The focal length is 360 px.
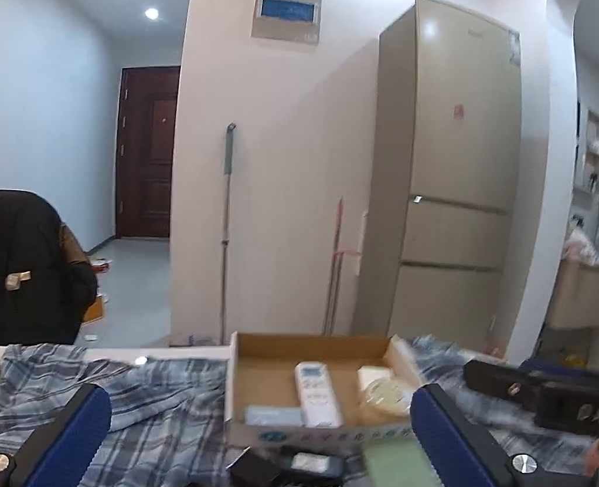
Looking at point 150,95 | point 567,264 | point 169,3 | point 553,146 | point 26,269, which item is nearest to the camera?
point 26,269

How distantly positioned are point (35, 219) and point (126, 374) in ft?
3.67

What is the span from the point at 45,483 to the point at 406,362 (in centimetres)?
47.4

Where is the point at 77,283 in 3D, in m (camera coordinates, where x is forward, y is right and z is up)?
(1.244, -0.887, -0.142)

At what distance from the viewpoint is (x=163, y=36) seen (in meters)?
3.44

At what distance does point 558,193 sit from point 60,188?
3.56 metres

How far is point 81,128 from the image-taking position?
2.91 m

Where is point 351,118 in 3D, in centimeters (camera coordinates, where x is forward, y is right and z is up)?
(168.6, 26.4, 61.2)

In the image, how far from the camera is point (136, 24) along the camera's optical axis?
2978mm

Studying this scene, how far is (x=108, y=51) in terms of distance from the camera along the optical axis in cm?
324.6

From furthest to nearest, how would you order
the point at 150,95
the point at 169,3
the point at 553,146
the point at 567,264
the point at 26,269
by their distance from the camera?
the point at 150,95 > the point at 169,3 > the point at 567,264 > the point at 553,146 > the point at 26,269

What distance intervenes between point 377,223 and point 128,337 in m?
1.54

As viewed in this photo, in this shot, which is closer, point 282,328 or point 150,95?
point 282,328

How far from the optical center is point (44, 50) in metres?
1.96

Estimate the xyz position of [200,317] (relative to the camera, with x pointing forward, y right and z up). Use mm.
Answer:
(1771, -505, -374)

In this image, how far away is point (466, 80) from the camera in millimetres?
1209

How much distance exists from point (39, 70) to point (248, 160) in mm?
1961

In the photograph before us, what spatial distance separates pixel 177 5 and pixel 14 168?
1998 millimetres

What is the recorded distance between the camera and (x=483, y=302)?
143.6cm

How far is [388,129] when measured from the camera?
1.51 metres

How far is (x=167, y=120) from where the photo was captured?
392.9 centimetres

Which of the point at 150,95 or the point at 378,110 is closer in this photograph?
the point at 378,110

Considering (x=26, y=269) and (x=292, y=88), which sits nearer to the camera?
(x=26, y=269)
